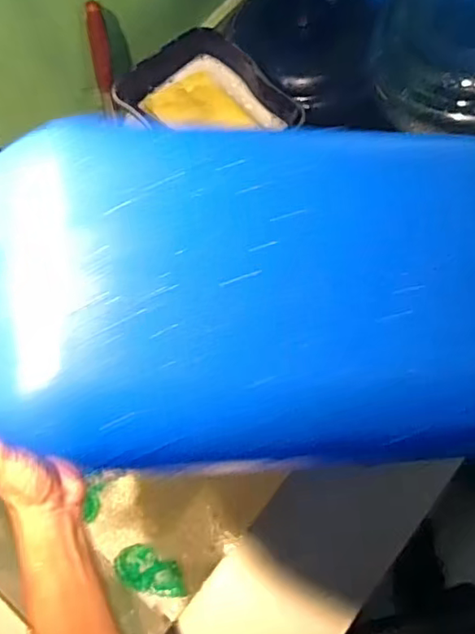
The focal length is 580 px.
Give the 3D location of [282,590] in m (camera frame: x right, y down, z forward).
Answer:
(0.049, 0.293, 0.624)

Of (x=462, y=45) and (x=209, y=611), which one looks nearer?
(x=462, y=45)

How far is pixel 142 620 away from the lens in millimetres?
942

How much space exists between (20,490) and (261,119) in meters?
0.506

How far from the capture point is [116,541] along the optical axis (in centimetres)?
98.0

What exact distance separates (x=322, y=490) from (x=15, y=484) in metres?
0.343

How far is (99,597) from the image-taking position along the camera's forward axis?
0.445 meters

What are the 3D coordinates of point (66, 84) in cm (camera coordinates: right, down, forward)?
(-20.5, -28.0, 70.7)

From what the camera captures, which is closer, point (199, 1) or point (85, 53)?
point (85, 53)

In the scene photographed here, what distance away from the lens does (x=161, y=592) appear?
3.139ft

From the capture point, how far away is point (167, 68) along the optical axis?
2.452 feet

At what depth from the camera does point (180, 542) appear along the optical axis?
3.223 ft

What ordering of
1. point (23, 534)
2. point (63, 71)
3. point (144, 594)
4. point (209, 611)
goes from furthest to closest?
1. point (144, 594)
2. point (63, 71)
3. point (209, 611)
4. point (23, 534)

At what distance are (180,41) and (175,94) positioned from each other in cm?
6.6

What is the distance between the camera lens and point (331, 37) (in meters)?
0.753

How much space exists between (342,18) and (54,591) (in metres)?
0.725

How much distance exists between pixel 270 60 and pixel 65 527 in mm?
634

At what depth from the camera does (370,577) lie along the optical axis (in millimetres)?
629

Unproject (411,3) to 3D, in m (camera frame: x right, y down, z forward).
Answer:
(0.181, -0.327, 0.593)

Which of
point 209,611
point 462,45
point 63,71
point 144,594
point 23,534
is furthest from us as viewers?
point 144,594

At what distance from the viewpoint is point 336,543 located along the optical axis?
639 mm

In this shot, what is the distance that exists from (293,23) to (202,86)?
152 millimetres

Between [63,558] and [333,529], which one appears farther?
[333,529]
